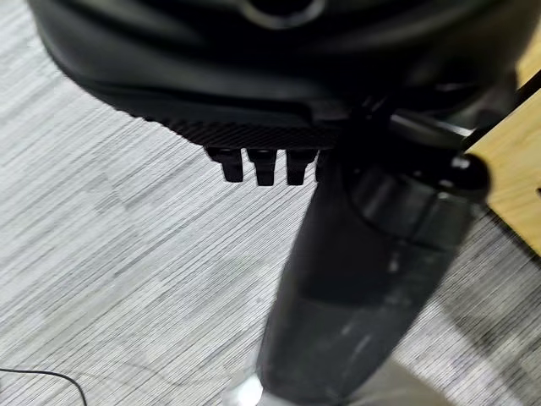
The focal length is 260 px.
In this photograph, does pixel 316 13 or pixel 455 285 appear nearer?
pixel 316 13

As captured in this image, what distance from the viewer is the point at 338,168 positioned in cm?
6.2

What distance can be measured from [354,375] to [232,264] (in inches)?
21.12

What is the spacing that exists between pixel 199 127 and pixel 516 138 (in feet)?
1.579

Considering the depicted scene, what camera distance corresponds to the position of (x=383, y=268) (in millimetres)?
62

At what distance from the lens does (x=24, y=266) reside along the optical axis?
63.4 centimetres

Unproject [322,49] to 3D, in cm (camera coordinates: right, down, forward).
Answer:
(0.7, -2.8, 4.5)

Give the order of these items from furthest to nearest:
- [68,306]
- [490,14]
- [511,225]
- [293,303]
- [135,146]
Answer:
1. [135,146]
2. [68,306]
3. [511,225]
4. [293,303]
5. [490,14]

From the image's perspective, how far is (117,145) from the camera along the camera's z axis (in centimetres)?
69.9

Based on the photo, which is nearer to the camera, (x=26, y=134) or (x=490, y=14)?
(x=490, y=14)

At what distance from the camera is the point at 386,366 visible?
0.154 m

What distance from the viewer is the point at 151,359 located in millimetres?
557

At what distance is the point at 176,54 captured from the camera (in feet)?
0.144

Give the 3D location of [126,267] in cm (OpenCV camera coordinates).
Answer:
(-37.6, 13.4, 61.4)

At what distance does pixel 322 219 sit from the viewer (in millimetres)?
67

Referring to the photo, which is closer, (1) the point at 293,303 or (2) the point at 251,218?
(1) the point at 293,303

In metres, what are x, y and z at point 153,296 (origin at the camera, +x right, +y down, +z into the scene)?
(-0.300, 0.196, 0.592)

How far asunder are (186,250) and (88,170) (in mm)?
363

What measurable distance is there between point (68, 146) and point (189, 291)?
54.2 centimetres

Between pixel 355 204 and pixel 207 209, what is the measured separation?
0.610m

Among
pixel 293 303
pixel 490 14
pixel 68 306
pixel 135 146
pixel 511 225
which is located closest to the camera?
pixel 490 14

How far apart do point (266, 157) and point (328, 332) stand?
0.262 feet

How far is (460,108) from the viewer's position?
2.11 inches
